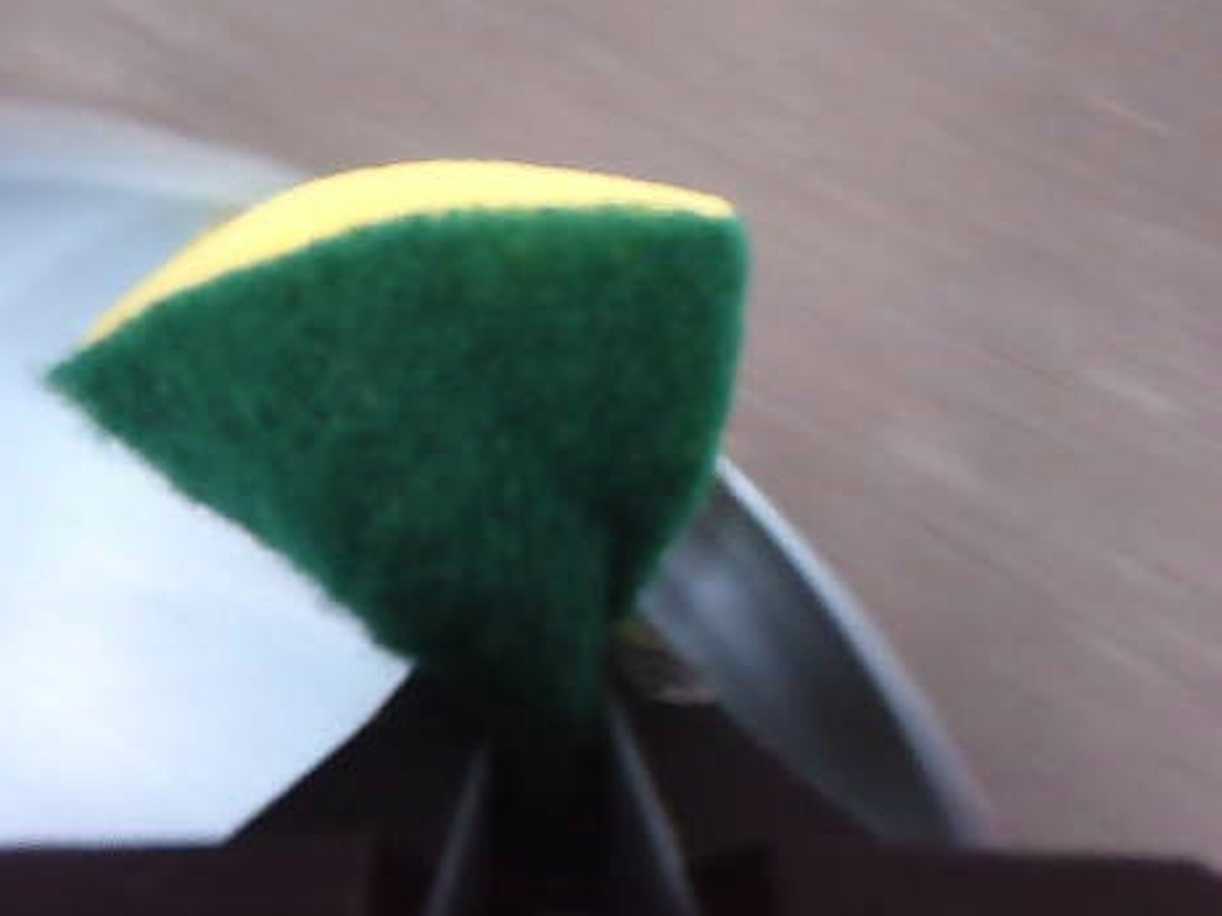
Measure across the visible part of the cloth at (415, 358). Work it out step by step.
Real size ~ 3.8 cm
Edge pixels: (303, 573), (518, 164)
Size in pixels = sqrt((518 - 303)**2 + (573 - 164)**2) = 462 px
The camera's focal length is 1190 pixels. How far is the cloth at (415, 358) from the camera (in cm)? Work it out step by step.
Distance = focal length * real size / size in pixels = 1190 * 3.8 / 462 = 9.8 cm
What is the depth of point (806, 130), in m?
0.473
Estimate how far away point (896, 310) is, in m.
0.428
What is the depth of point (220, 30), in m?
0.448
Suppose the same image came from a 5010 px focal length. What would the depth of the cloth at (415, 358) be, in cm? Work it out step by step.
Distance = focal length * real size / size in pixels = 5010 * 3.8 / 462 = 41.2 cm
